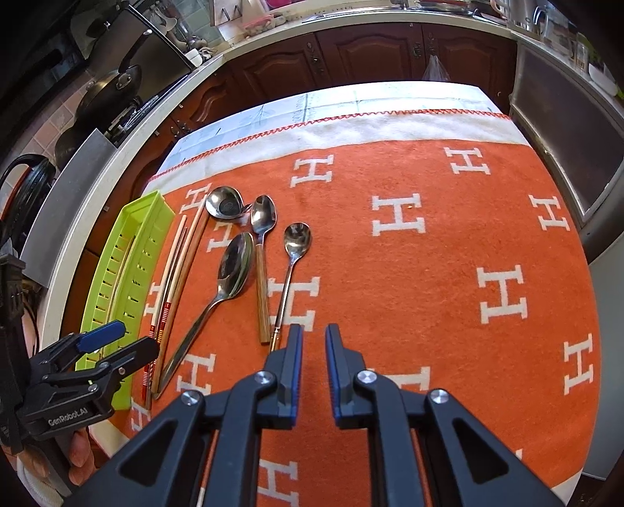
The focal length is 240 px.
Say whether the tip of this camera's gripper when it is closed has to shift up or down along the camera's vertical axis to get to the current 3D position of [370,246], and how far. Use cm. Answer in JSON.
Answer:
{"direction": "up", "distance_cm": 5.5}

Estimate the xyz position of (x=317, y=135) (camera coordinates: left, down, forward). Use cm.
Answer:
(-0.7, -17.3, 27.5)

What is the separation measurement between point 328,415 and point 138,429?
23.4 cm

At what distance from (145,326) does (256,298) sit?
0.534 ft

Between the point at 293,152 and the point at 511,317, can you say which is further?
the point at 293,152

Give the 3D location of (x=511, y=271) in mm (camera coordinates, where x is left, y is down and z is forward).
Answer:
(-162, 2, 144)

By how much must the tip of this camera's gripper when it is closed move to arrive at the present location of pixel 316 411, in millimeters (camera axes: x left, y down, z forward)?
(-2, 65, 21)

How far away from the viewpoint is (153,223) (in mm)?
259

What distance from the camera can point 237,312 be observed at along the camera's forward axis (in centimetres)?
20.2

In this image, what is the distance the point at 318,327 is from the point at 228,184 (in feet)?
0.73

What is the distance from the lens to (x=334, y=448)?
13.4 cm

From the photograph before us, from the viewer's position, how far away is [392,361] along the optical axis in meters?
0.15

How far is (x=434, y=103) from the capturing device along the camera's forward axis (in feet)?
0.85

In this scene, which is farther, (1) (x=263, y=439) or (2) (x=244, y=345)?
(2) (x=244, y=345)

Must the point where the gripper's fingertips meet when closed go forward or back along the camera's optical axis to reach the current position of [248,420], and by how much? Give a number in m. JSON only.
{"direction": "back", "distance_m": 0.073}

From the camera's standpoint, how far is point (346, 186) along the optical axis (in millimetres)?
225

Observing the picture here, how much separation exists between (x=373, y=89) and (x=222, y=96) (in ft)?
2.06

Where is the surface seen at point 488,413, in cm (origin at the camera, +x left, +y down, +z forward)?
(-12.5, 10.2, 11.0)

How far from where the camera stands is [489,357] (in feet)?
0.42

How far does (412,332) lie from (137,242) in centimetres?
30.5

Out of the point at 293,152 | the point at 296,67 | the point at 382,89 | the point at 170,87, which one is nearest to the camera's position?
the point at 293,152

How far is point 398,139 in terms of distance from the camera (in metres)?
0.23

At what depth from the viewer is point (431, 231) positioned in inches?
7.11

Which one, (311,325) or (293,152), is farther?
(293,152)

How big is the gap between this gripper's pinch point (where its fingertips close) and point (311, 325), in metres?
0.05

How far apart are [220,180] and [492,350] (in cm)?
35.5

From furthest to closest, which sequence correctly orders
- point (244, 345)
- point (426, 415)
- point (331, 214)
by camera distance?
point (331, 214) → point (244, 345) → point (426, 415)
